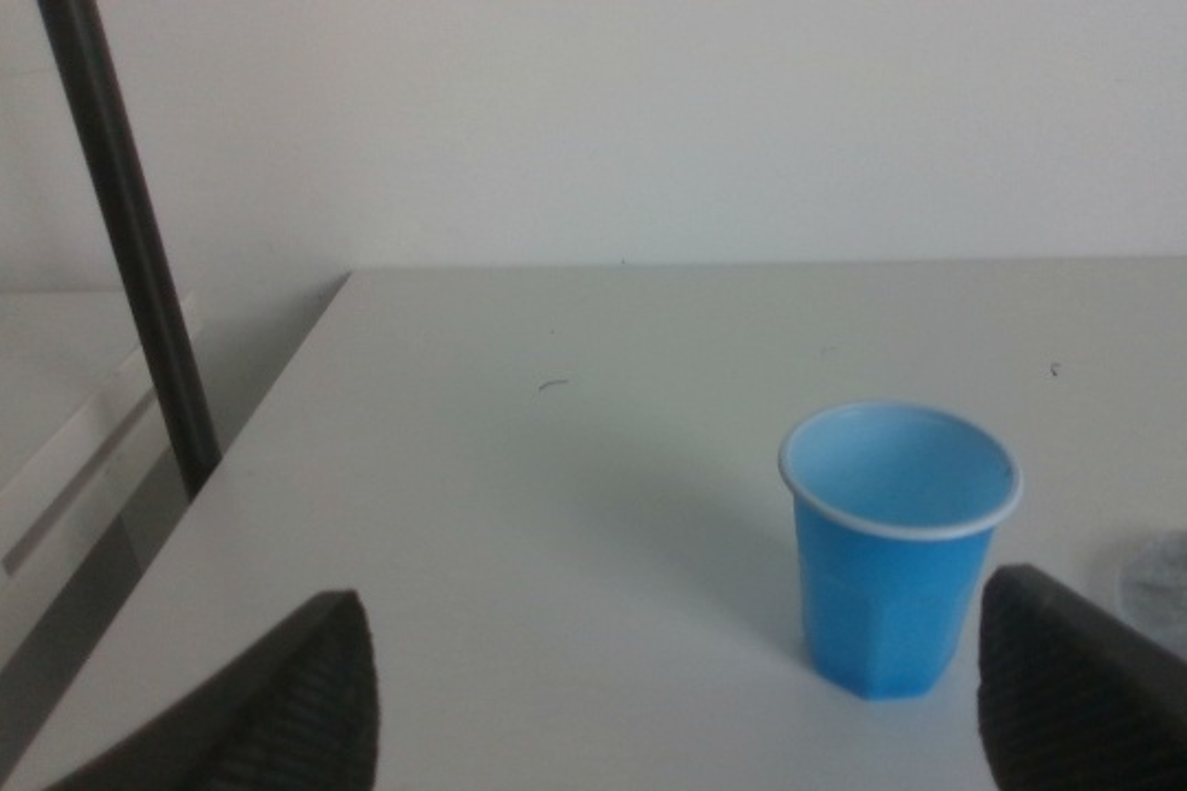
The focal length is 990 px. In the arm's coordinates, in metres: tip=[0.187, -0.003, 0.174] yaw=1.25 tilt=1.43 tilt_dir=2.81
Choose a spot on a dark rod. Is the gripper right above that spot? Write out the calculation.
Dark rod: pixel (172, 374)
Going straight down, the gripper lands: below the image
Offset right in the image ≈ -0.220 m
Offset up in the image ≈ 0.321 m
Image right, in the arm's axes = (cos(yaw), sin(yaw)) = (cos(1.25), sin(1.25)) = (0.315, 0.949)
Image up, in the arm's axes = (-sin(yaw), cos(yaw)) = (-0.949, 0.315)
Move = offset right · image right + offset up · image up = -0.220 · (0.315, 0.949) + 0.321 · (-0.949, 0.315) = (-0.374, -0.108) m
New position = tip + move = (0.187, -0.003) + (-0.374, -0.108) = (-0.187, -0.111) m
Distance to move = √((-0.374)² + (-0.108)²) = 0.389 m
Lined up (within 0.02 m)? 0.389 ≥ 0.02, so no
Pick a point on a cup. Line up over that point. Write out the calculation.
Cup: pixel (904, 482)
Going straight down, the gripper lands: below the image
Offset right in the image ≈ 0.090 m
Offset up in the image ≈ 0.206 m
Image right, in the arm's axes = (cos(yaw), sin(yaw)) = (cos(1.25), sin(1.25)) = (0.315, 0.949)
Image up, in the arm's axes = (-sin(yaw), cos(yaw)) = (-0.949, 0.315)
Move = offset right · image right + offset up · image up = 0.090 · (0.315, 0.949) + 0.206 · (-0.949, 0.315) = (-0.167, 0.150) m
New position = tip + move = (0.187, -0.003) + (-0.167, 0.150) = (0.020, 0.147) m
Distance to move = √((-0.167)² + 0.150²) = 0.224 m
Lined up before the move (within 0.02 m)? 0.224 ≥ 0.02, so no
